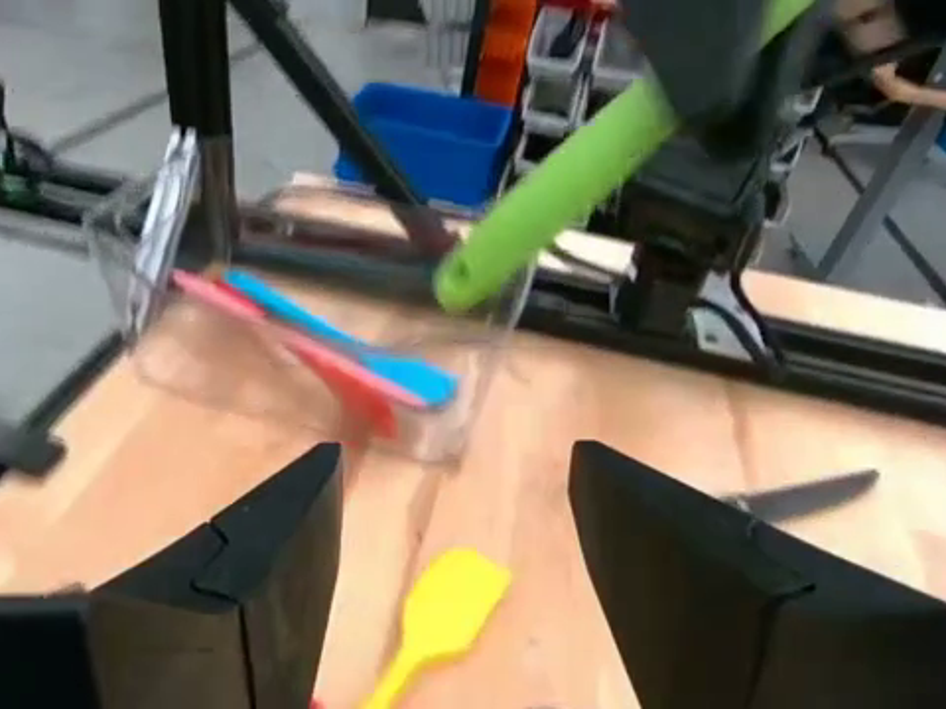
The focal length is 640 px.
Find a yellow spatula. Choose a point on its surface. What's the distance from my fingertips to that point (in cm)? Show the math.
Where the fingertips would meet: pixel (454, 464), depth ~ 10.9 cm
Yellow spatula: pixel (458, 591), depth ~ 31.9 cm
Forward = object depth - fingertip depth = 31.9 - 10.9 = 21.0 cm
Right of the fingertips ~ 2.2 cm
Down from the fingertips ~ 10.0 cm
Distance = sqrt(forward**2 + right**2 + down**2) = sqrt(21.0**2 + 2.2**2 + 10.0**2) = 23.4 cm
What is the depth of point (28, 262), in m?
2.001
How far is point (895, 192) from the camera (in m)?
2.031
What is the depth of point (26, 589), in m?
0.301
